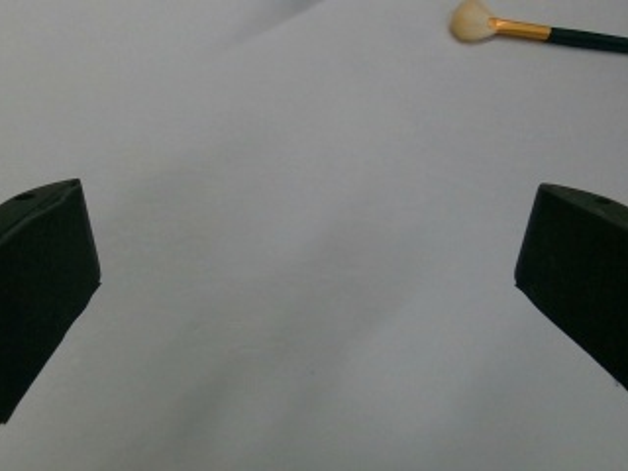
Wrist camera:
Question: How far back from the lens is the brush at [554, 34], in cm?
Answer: 25.9

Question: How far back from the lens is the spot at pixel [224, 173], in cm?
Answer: 20.0

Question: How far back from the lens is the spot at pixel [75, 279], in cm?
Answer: 7.7

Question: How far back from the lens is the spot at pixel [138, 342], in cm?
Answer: 16.0

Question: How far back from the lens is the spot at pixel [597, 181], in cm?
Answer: 21.6

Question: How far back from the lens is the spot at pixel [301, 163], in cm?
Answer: 20.7

